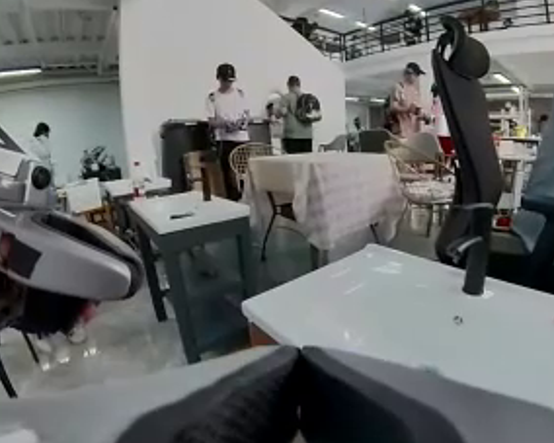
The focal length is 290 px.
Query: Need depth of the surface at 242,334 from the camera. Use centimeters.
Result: around 153.0 centimeters
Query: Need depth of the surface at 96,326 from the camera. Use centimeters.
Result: around 180.6 centimeters
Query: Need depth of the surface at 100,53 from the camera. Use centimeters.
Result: around 394.7 centimeters
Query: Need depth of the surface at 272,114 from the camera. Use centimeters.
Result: around 424.0 centimeters
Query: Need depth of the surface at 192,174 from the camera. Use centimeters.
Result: around 311.1 centimeters
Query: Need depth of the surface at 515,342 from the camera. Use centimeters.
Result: around 36.5 centimeters
